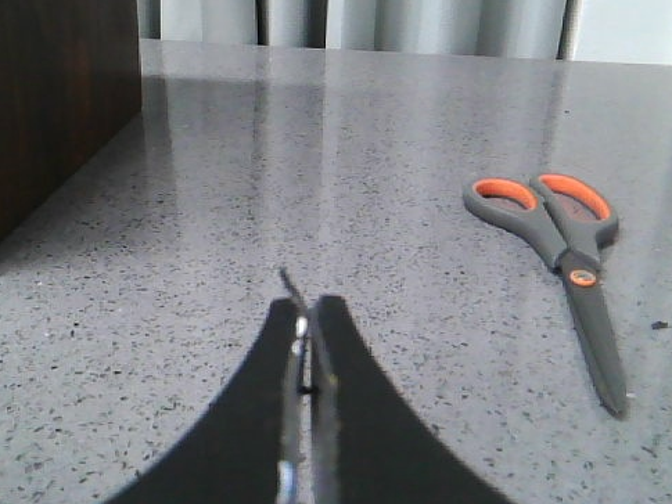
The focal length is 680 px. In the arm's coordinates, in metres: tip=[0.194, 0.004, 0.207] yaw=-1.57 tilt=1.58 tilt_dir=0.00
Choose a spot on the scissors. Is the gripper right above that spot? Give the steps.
Scissors: at (571, 259)
Spot straight below the gripper: below the image
Error right in the image ~ 0.123 m
Error up in the image ~ 0.187 m
Image right, in the arm's axes = (cos(yaw), sin(yaw)) = (cos(-1.57), sin(-1.57)) = (0.001, -1.000)
Image up, in the arm's axes = (-sin(yaw), cos(yaw)) = (1.000, 0.001)
Move = error right * image right + error up * image up = 0.123 * (0.001, -1.000) + 0.187 * (1.000, 0.001) = (0.187, -0.123) m
Goal = tip + move = (0.194, 0.004) + (0.187, -0.123) = (0.381, -0.119) m
Distance to move = sqrt(0.187**2 + (-0.123)**2) = 0.224 m
Lined up (within 0.02 m)? 0.224 >= 0.02, so no
